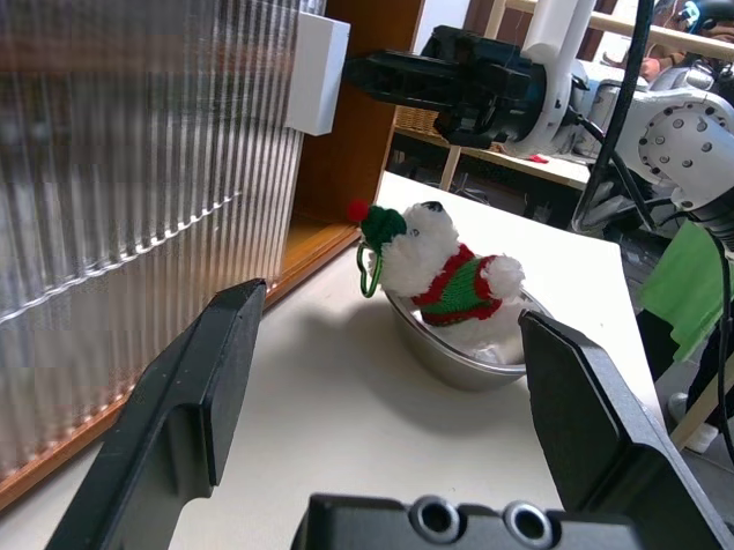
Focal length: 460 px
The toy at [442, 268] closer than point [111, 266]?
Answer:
no
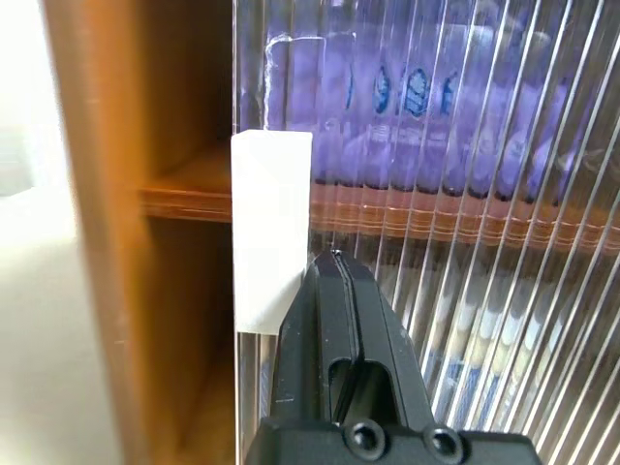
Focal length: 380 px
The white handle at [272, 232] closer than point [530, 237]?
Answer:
yes
